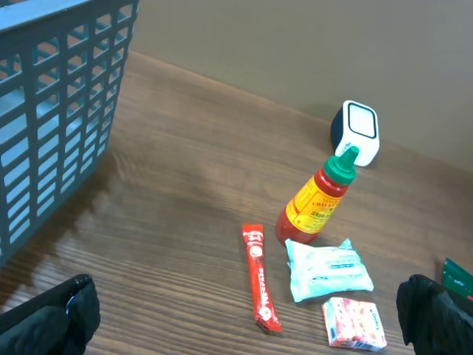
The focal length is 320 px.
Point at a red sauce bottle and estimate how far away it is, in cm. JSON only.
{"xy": [307, 211], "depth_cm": 43.4}
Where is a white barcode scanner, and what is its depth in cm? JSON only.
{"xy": [354, 126], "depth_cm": 68.4}
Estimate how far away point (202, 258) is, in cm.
41.8
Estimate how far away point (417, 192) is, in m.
0.719
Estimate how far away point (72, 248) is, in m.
0.369
